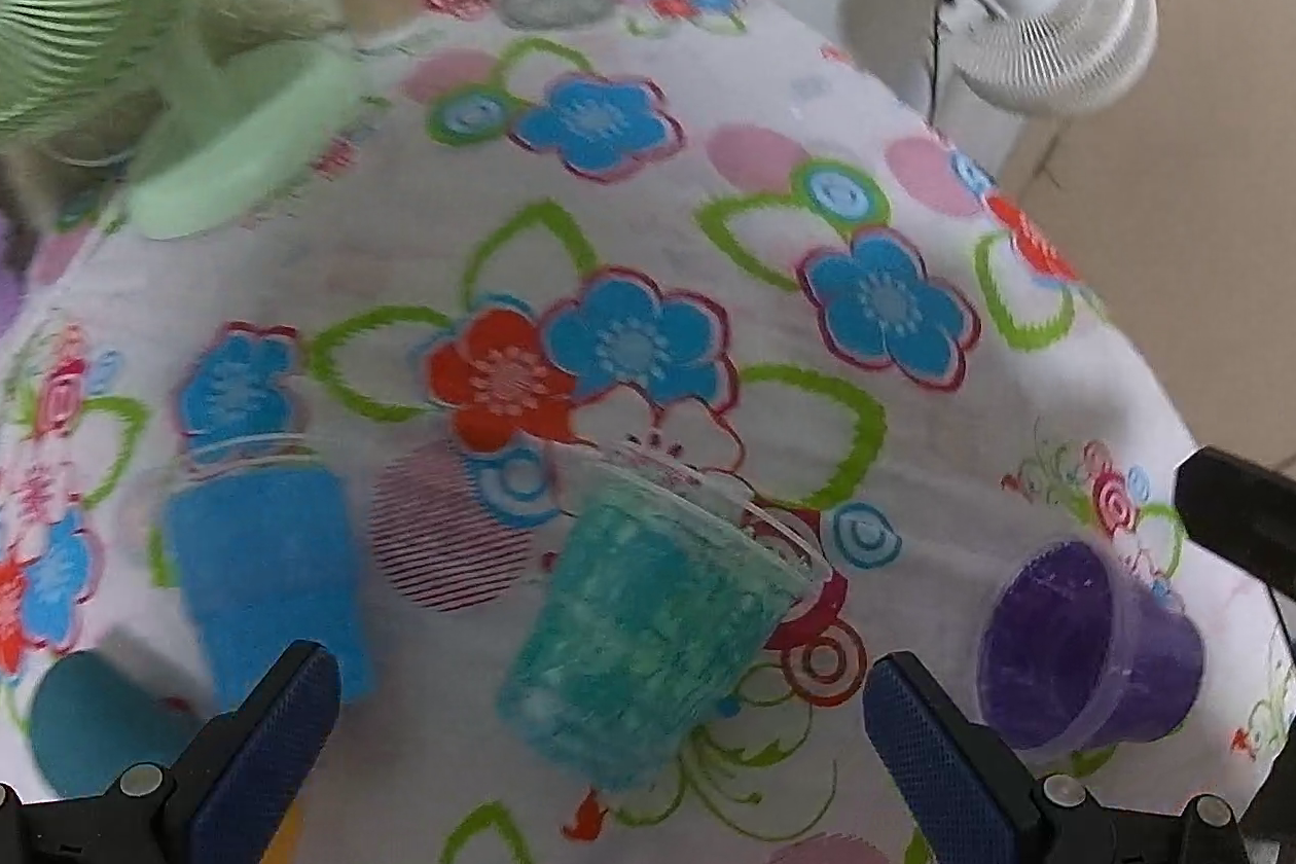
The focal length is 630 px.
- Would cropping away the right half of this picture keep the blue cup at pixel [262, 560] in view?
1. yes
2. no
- 1
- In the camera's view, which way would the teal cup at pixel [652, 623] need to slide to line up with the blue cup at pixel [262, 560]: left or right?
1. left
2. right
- 1
